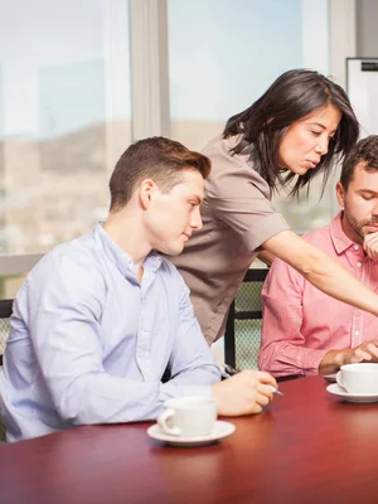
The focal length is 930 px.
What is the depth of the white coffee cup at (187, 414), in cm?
136.7
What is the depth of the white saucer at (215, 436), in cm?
136.9
